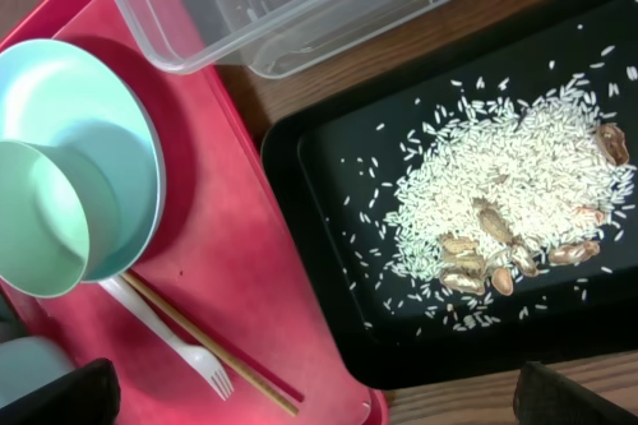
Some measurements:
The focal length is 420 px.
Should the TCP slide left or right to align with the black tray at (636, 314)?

right

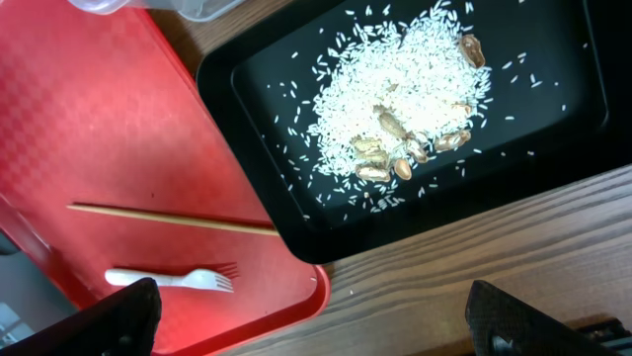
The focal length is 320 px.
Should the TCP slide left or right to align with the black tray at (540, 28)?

right

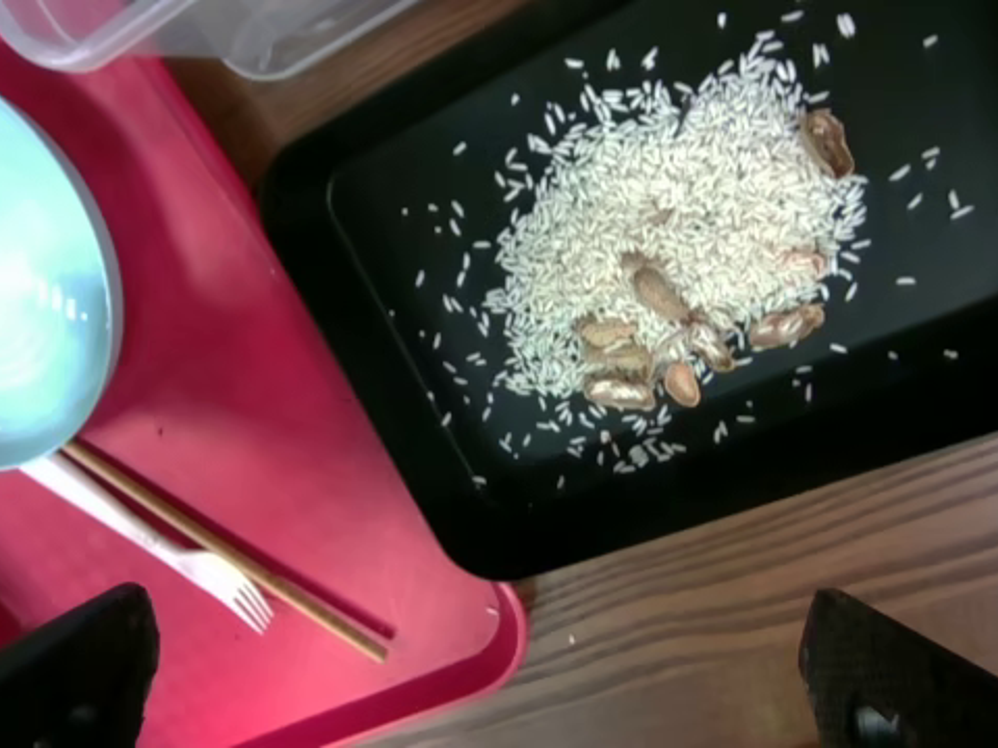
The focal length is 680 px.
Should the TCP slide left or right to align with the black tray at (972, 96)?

right

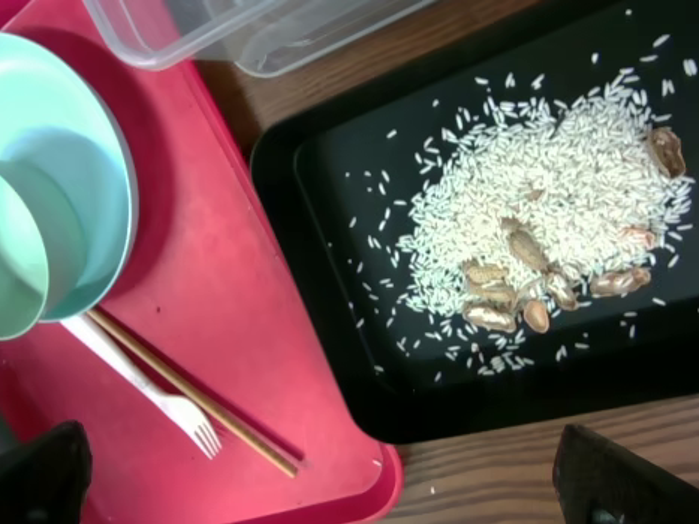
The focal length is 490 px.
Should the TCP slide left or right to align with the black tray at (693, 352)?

right

